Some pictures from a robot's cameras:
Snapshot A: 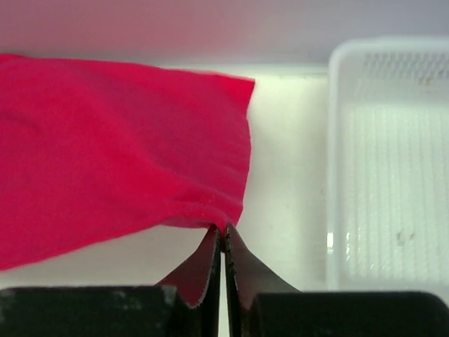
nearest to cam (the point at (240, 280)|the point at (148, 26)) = point at (240, 280)
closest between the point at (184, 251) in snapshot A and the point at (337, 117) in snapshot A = point at (337, 117) in snapshot A
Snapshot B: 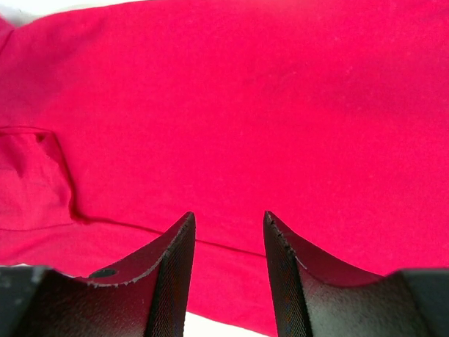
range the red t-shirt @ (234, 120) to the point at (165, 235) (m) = 0.172
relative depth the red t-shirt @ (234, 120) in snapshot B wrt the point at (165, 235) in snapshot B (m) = 0.154
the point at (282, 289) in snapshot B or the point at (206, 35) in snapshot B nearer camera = point at (282, 289) in snapshot B
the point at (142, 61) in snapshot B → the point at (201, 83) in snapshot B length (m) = 0.062
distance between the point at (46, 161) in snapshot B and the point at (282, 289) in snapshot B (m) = 0.351
